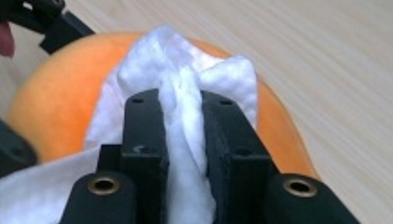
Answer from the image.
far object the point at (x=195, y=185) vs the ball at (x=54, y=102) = The ball at (x=54, y=102)
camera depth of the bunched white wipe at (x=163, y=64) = 113 mm
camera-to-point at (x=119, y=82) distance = 114 mm
